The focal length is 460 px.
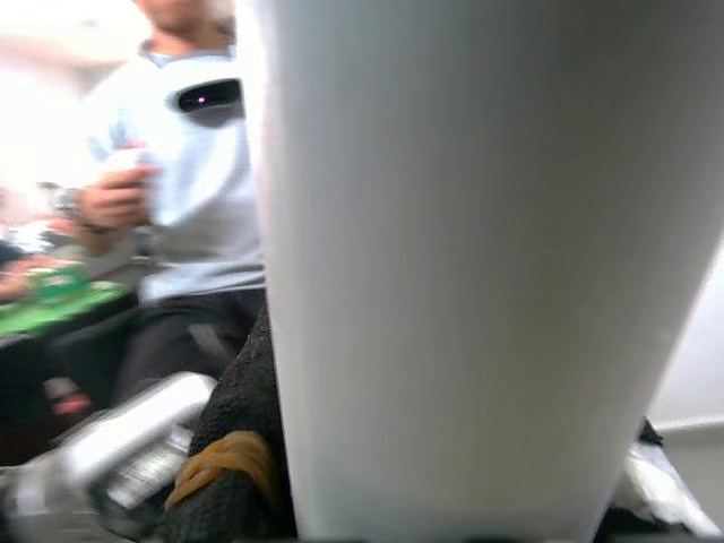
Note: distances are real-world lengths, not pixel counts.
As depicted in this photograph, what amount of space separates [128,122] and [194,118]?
0.13 meters

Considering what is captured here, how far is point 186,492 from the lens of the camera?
6.4 centimetres

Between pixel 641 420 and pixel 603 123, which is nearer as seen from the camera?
pixel 603 123

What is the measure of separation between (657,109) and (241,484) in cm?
6.8

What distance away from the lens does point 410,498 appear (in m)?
0.06

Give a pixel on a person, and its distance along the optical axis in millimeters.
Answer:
[182,170], 844 millimeters

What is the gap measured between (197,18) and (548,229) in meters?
0.99

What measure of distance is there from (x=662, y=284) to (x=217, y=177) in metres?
0.88

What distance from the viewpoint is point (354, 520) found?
0.07m

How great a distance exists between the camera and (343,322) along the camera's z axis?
0.172ft

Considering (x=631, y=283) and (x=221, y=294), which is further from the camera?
(x=221, y=294)

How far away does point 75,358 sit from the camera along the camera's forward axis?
32.09 inches

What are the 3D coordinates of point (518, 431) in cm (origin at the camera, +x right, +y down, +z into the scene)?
(1.8, 1.9, 5.4)

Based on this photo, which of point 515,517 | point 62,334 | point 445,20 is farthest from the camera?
point 62,334

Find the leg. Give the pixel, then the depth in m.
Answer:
(475, 260), 0.046 m

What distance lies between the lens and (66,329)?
2.735ft

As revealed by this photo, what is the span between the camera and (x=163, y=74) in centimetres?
84.1

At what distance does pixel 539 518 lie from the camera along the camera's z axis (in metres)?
0.06

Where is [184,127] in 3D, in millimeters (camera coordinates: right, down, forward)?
(-336, -258, 840)
